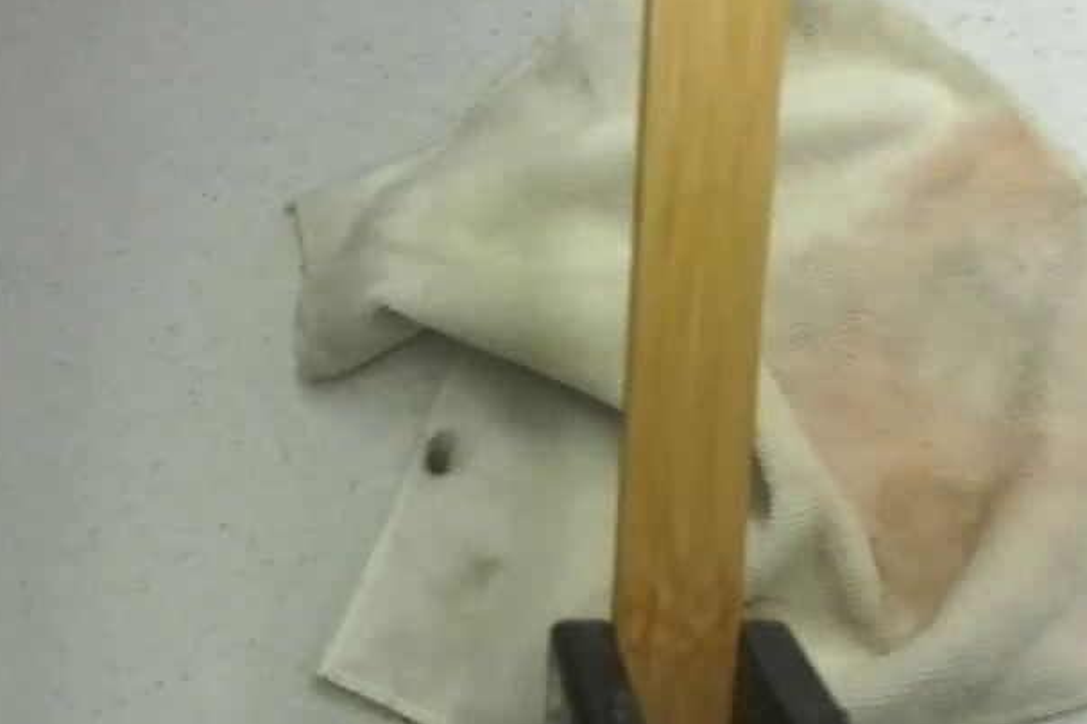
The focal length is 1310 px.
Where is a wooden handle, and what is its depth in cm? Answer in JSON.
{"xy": [683, 92], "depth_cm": 15.2}
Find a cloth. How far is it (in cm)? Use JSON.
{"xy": [1034, 543], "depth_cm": 33.1}
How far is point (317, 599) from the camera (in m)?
0.436
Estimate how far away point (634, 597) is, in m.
0.163
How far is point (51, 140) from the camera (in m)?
0.517
